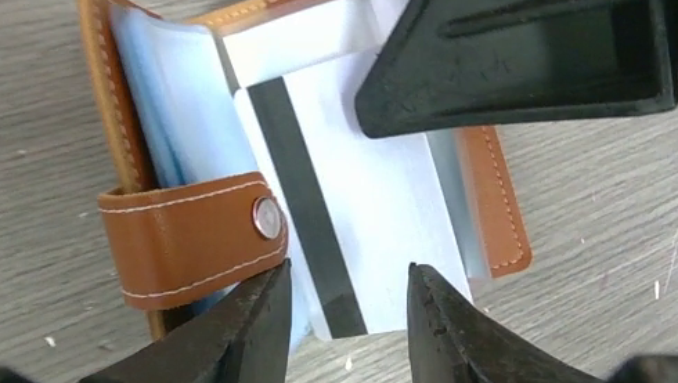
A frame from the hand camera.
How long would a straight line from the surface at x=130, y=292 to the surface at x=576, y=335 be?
7.9 inches
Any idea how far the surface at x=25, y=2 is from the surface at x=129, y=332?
3.8 inches
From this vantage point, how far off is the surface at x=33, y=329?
6.6 inches
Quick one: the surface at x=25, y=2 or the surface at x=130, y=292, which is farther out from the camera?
the surface at x=25, y=2
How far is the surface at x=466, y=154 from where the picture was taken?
6.9 inches
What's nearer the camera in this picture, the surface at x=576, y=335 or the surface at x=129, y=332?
the surface at x=129, y=332
